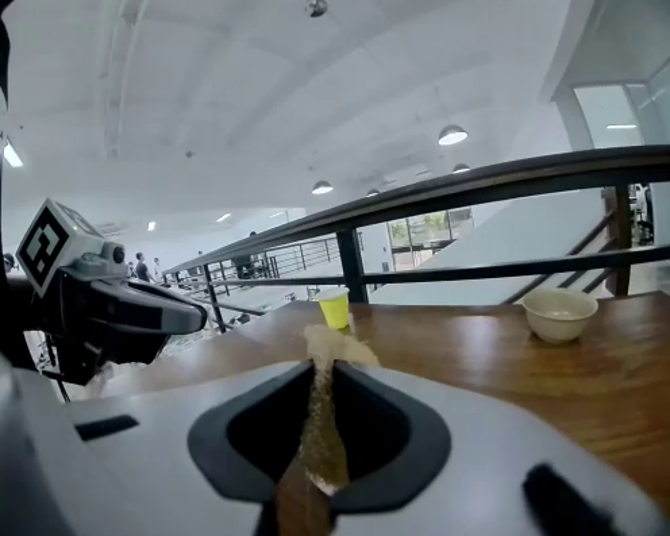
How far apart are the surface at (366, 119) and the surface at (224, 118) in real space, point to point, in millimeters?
The distance is about 2877 mm.
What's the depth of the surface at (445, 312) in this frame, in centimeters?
Roughly 39.7 cm.
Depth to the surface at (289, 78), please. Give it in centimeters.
I'd say 247.2 cm.
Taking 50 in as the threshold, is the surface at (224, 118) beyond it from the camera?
Yes
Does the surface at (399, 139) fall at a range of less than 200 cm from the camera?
No
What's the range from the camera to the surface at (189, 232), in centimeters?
Close to 445.0 cm.
